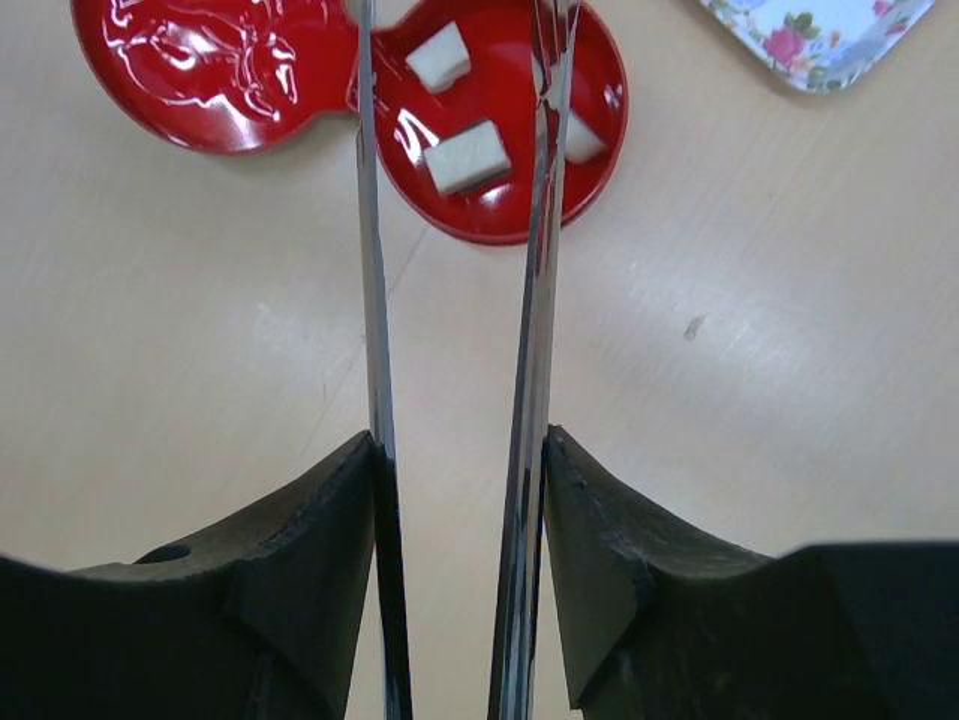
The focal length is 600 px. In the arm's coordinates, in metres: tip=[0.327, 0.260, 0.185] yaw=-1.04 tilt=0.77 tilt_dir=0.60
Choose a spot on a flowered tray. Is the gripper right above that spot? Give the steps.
Flowered tray: at (817, 44)
Going straight down, the gripper lands at: (495, 370)
Gap right in the image ≈ 0.147 m
Gap up in the image ≈ 0.147 m
Image right, in the arm's axes = (cos(yaw), sin(yaw)) = (cos(-1.04), sin(-1.04)) = (0.506, -0.862)
Image up, in the arm's axes = (-sin(yaw), cos(yaw)) = (0.862, 0.506)
Move = gap right * image right + gap up * image up = 0.147 * (0.506, -0.862) + 0.147 * (0.862, 0.506) = (0.201, -0.052) m
Goal = tip + move = (0.327, 0.260) + (0.201, -0.052) = (0.528, 0.208) m
Length of the move = sqrt(0.201^2 + (-0.052)^2) = 0.208 m
Lined up (within 0.02 m)? 0.208 >= 0.02, so no
